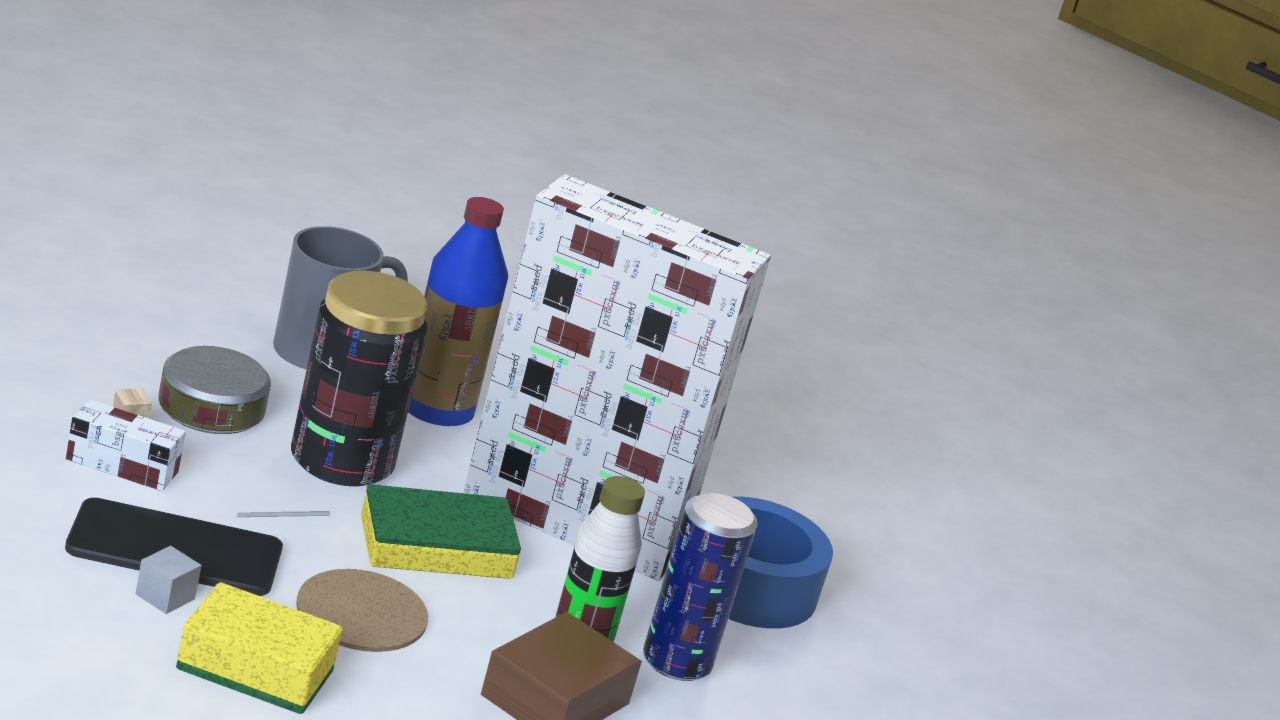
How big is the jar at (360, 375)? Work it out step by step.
True size ≈ 16.6 cm
Edge pixels: (338, 484), (382, 273)
Size in pixels = √((382 - 338)² + (484 - 273)²) = 216 px
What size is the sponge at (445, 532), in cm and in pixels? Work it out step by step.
True size ≈ 11.6 cm
Edge pixels: (363, 524), (518, 539)
Size in pixels = √((518 - 363)² + (539 - 524)²) = 156 px
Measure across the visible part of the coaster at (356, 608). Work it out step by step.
True size ≈ 9.4 cm
Edge pixels: (298, 594), (426, 626)
Size in pixels = √((426 - 298)² + (626 - 594)²) = 132 px
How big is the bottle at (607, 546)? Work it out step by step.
True size ≈ 11.0 cm
Edge pixels: (586, 623), (627, 478)
Size in pixels = √((627 - 586)² + (623 - 478)²) = 151 px
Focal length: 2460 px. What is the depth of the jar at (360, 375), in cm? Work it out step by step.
Depth = focal length · true size / size in pixels = 2460 · 16.6 / 216 = 189.1 cm
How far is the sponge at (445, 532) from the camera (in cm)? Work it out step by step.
Depth = focal length · true size / size in pixels = 2460 · 11.6 / 156 = 182.9 cm
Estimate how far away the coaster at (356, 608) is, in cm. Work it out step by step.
Depth = focal length · true size / size in pixels = 2460 · 9.4 / 132 = 175.2 cm
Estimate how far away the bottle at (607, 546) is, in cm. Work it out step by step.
Depth = focal length · true size / size in pixels = 2460 · 11.0 / 151 = 179.2 cm
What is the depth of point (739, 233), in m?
2.501
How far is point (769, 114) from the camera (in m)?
2.810
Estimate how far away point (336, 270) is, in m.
2.004
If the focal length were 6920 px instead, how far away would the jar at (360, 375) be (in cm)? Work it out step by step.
Depth = focal length · true size / size in pixels = 6920 · 16.6 / 216 = 531.8 cm
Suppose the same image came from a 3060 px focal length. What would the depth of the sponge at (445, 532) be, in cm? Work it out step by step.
Depth = focal length · true size / size in pixels = 3060 · 11.6 / 156 = 227.5 cm
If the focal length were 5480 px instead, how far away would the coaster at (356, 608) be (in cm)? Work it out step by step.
Depth = focal length · true size / size in pixels = 5480 · 9.4 / 132 = 390.2 cm
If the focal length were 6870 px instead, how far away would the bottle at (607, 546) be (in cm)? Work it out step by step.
Depth = focal length · true size / size in pixels = 6870 · 11.0 / 151 = 500.5 cm
